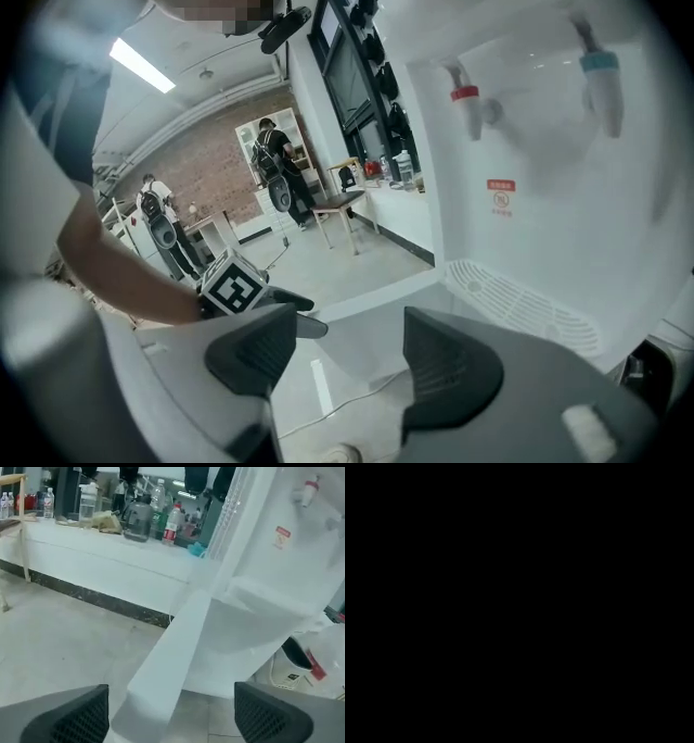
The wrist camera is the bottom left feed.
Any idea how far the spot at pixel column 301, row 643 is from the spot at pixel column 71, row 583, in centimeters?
132.4 centimeters
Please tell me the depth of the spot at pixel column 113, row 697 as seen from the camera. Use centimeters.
42.4 centimeters
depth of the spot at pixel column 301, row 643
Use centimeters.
64.0 centimeters
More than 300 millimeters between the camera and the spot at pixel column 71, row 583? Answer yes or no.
Yes
